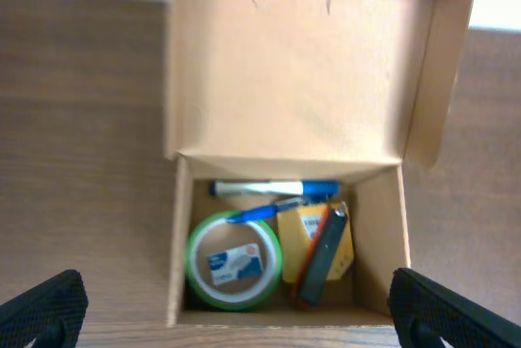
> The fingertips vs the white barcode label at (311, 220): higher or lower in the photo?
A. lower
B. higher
A
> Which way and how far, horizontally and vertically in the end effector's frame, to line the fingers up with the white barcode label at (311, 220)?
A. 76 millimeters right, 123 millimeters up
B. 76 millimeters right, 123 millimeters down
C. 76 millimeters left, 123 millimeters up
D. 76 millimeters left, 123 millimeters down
B
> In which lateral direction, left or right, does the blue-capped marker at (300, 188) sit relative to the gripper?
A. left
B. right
B
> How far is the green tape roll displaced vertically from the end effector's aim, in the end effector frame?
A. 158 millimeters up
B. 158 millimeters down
B
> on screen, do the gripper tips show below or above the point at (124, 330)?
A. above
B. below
A
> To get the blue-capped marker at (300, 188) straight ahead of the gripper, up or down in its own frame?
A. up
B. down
B
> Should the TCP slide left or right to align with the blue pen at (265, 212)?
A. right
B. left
A
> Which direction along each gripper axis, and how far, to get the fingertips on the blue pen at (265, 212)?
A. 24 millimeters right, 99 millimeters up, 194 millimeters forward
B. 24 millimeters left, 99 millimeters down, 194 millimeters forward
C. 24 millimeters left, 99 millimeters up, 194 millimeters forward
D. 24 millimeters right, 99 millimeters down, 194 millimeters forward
D
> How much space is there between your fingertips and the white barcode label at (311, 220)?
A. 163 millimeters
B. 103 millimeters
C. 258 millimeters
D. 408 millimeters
C
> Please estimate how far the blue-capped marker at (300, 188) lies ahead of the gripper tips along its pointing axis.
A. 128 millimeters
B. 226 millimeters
B
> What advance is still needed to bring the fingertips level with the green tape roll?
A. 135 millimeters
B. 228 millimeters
A
